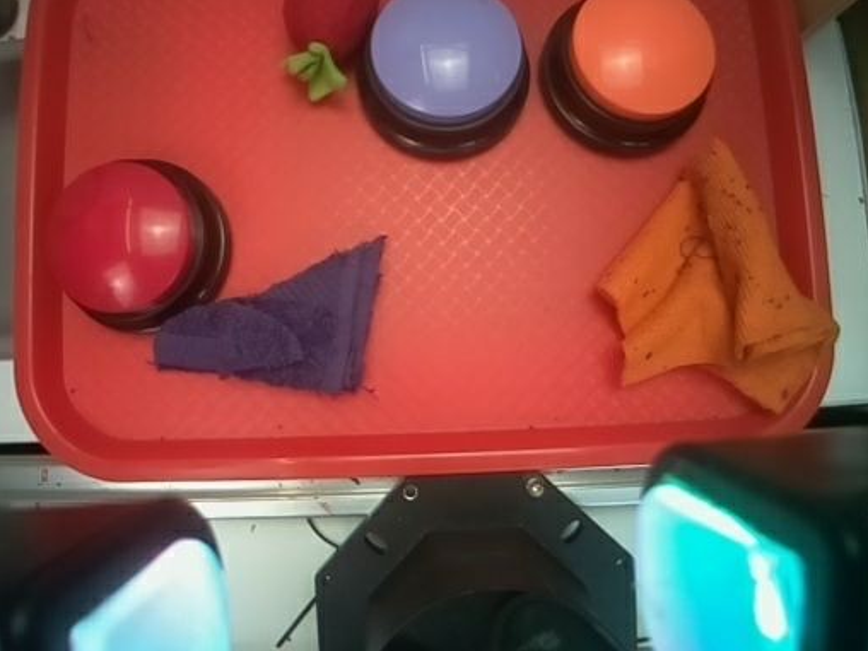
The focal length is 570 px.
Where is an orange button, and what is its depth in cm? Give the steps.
Position in the image: (639, 60)
Edge pixels: (573, 27), (711, 73)
Apparent size = √((711 − 573)² + (73 − 27)²) = 145 px
Actual size ≈ 7.0 cm
Distance = focal length × actual size ÷ apparent size = 570 × 7.0 ÷ 145 = 27.5 cm
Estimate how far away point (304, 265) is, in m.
0.289
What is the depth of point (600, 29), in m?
0.259
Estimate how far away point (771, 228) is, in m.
0.296
